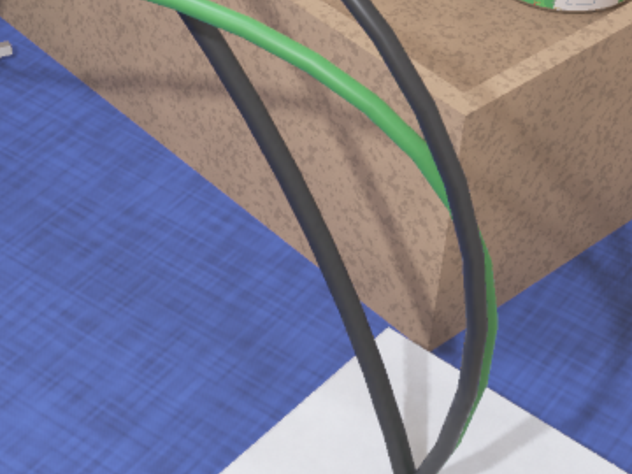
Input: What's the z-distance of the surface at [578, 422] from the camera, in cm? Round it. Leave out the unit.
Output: 63
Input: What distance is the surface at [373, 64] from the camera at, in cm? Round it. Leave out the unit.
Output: 60
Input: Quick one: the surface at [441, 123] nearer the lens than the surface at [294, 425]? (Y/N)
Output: Y.
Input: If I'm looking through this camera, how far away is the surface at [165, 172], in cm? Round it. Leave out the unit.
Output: 72
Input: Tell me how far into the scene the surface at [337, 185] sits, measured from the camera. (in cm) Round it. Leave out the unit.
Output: 65
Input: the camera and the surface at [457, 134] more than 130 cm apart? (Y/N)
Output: N.
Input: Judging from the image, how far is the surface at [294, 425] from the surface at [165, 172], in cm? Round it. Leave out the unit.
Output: 19
